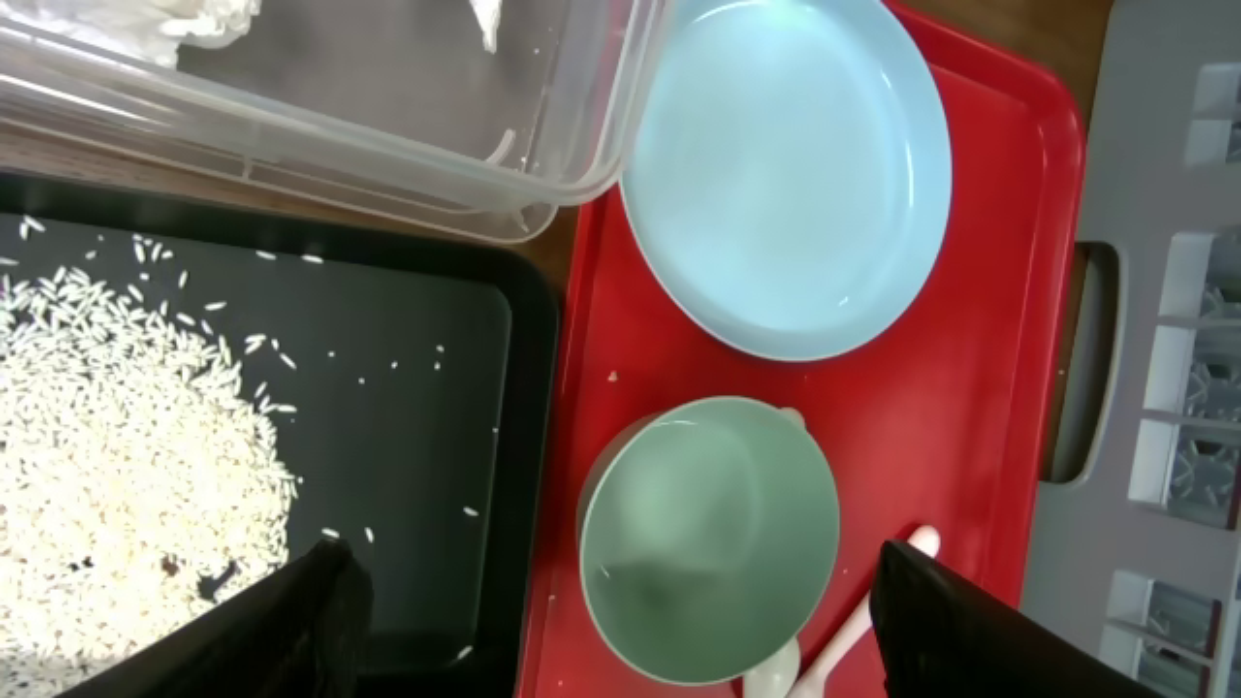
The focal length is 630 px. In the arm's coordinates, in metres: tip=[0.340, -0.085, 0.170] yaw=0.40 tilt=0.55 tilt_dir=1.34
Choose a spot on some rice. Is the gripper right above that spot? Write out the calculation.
Rice: pixel (117, 466)
Going straight down, the gripper lands at: (471, 420)
Offset right in the picture ≈ -0.123 m
Offset up in the picture ≈ -0.012 m
Picture right, in the arm's axes = (cos(yaw), sin(yaw)) = (cos(0.40), sin(0.40)) = (0.921, 0.389)
Picture up, in the arm's axes = (-sin(yaw), cos(yaw)) = (-0.389, 0.921)
Move = offset right · picture right + offset up · picture up = -0.123 · (0.921, 0.389) + (-0.012) · (-0.389, 0.921) = (-0.109, -0.059) m
Goal = tip + move = (0.340, -0.085) + (-0.109, -0.059) = (0.231, -0.144) m
Distance to move = √((-0.109)² + (-0.059)²) = 0.124 m
Lined up (within 0.02 m)? 0.124 ≥ 0.02, so no
